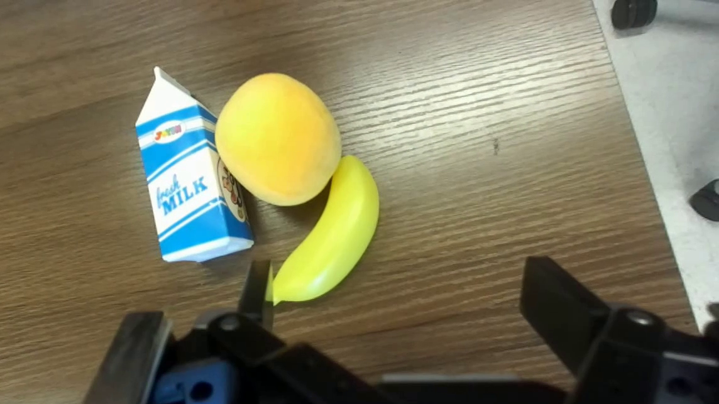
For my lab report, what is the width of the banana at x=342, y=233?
About 3.1 cm
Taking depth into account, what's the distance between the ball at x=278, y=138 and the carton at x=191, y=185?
About 5.6 cm
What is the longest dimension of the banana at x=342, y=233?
About 8.1 cm
